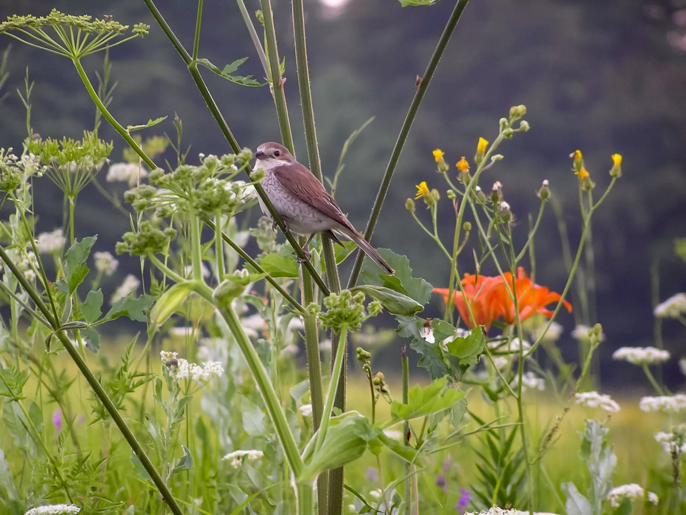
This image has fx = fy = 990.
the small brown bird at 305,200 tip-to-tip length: 19.7 centimeters
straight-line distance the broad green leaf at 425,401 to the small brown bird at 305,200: 34.3 centimeters
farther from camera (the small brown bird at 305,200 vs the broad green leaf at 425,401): the small brown bird
